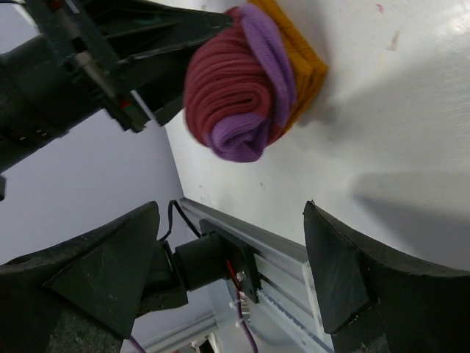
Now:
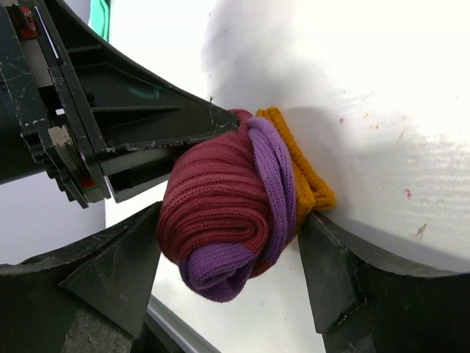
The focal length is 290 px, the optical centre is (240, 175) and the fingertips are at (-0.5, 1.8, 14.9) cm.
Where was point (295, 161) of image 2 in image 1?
[285, 33]
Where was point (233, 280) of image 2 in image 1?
[253, 145]
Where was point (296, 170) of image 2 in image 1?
[286, 42]
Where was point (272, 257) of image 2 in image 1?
[281, 118]
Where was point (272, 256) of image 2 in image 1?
[281, 118]
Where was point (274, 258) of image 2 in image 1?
[283, 120]
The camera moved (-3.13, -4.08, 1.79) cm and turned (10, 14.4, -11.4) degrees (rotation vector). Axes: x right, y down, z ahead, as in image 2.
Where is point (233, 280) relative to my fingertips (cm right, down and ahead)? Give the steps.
Same point in image 1: (253, 145)
Lens distortion: small
Corrected for the turn = (253, 145) rotated by (-10, -14.4, 11.4) degrees = (180, 191)
Parallax in y = 191 - 280 = -89 px
Pixels from centre = 191 - 175 = 16 px
Depth = (focal length × move down - pixels from centre × move ahead) / parallax = (290 × (-4.08) - 16 × 1.79) / (-89) = (-1183.2 - 28.64) / (-89) = -1211.84 / (-89) = 13.6 cm
Right of the camera = (x - centre x) × depth / focal length = (233 - 240) × 13.6 / 290 = -0.3 cm
Down from the camera = (y - centre y) × depth / focal length = (280 - 175) × 13.6 / 290 = 4.9 cm
From the fingertips = (right, down, depth) - fingertips = (-0.3, 4.9, 13.6) - (-0.5, 1.8, 14.9) = (0.2, 3.1, -1.3) cm
If I closed now, would that point be between the fingertips? maybe
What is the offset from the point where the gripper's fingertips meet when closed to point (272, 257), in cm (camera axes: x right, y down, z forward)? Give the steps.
Same point in image 1: (281, 118)
Lens distortion: small
Corrected for the turn = (281, 118) rotated by (-10, -14.4, 11.4) degrees = (213, 171)
Parallax in y = 171 - 257 = -86 px
Pixels from centre = 171 - 175 = -4 px
Depth = (focal length × move down - pixels from centre × move ahead) / parallax = (290 × (-4.08) - (-4) × 1.79) / (-86) = (-1183.2 - (-7.16)) / (-86) = -1176.04 / (-86) = 13.7 cm
Right of the camera = (x - centre x) × depth / focal length = (272 - 240) × 13.7 / 290 = 1.5 cm
Down from the camera = (y - centre y) × depth / focal length = (257 - 175) × 13.7 / 290 = 3.9 cm
From the fingertips = (right, down, depth) - fingertips = (1.5, 3.9, 13.7) - (-0.5, 1.8, 14.9) = (2.0, 2.1, -1.2) cm
If I closed now, would that point be between the fingertips? maybe
